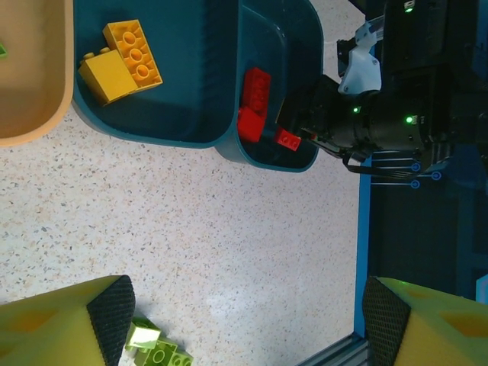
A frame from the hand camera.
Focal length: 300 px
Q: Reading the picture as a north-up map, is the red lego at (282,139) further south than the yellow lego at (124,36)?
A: yes
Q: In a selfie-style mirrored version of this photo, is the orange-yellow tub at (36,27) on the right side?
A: yes
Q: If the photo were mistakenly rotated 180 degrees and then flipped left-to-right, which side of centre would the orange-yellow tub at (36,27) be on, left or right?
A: left
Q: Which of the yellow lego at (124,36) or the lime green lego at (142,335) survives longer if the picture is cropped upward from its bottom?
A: the yellow lego
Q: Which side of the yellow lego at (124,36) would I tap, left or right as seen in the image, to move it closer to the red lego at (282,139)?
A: left
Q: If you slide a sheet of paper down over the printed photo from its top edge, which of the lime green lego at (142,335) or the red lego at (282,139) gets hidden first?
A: the red lego
